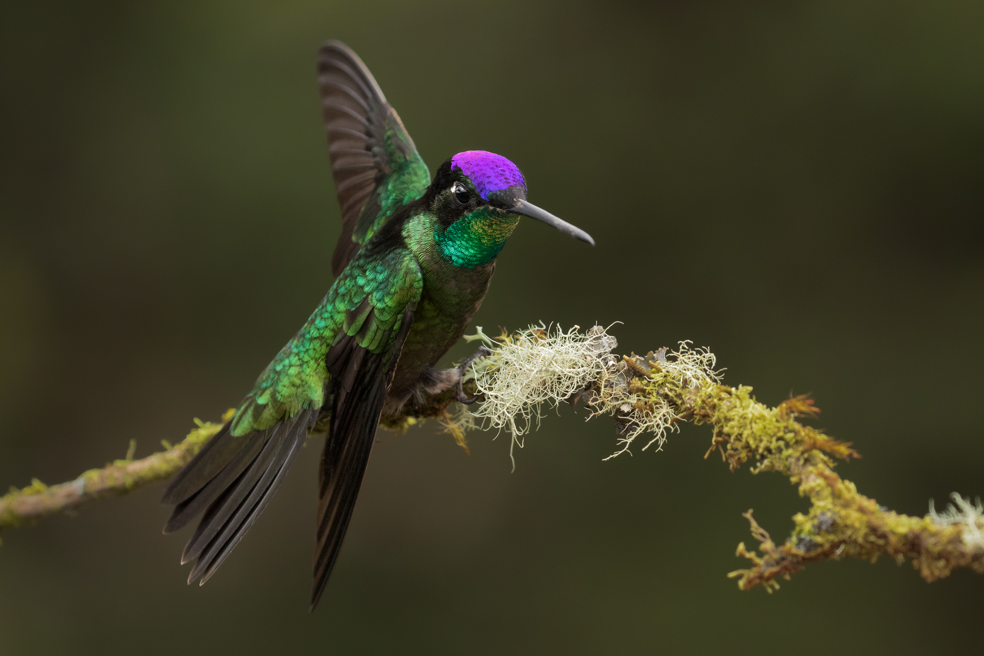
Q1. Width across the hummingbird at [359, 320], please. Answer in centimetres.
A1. roughly 3.6 cm

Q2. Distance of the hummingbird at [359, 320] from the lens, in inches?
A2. roughly 7.2 in

